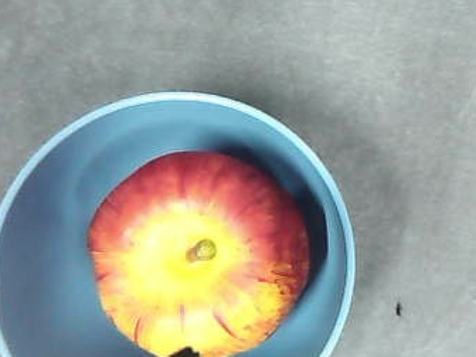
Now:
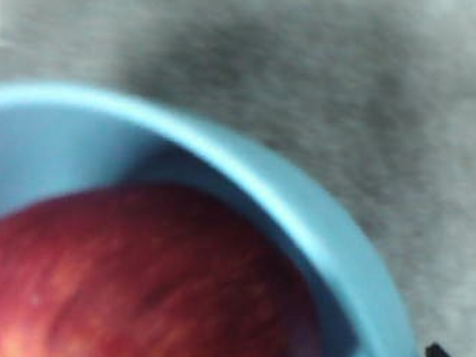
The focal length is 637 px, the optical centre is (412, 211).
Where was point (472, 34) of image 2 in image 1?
[351, 118]
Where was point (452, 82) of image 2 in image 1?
[340, 140]
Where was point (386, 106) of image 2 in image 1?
hidden
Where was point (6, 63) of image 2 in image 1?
[66, 109]
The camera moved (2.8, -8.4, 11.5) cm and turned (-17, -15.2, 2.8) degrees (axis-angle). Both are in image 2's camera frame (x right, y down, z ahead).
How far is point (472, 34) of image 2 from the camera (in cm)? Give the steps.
Match in image 1: (351, 118)
Lens distortion: small
Without the rotation = (351, 118) rotated by (17, 15.2, -2.8) degrees = (515, -94)
Disparity in y = -94 − 34 = -128 px
Pixels from centre = -94 − 211 = -305 px
Depth = (focal length × move down − pixels from centre × move ahead) / disparity = (637 × (-8.4) − (-305) × 11.5) / (-128) = (-5350.8 − (-3507.5)) / (-128) = -1843.3 / (-128) = 14.4 cm
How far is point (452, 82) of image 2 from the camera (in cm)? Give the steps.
Match in image 1: (340, 140)
Lens distortion: small
Without the rotation = (340, 140) rotated by (17, 15.2, -2.8) degrees = (504, -66)
Disparity in y = -66 − 82 = -148 px
Pixels from centre = -66 − 211 = -277 px
Depth = (focal length × move down − pixels from centre × move ahead) / disparity = (637 × (-8.4) − (-277) × 11.5) / (-148) = (-5350.8 − (-3185.5)) / (-148) = -2165.3 / (-148) = 14.6 cm
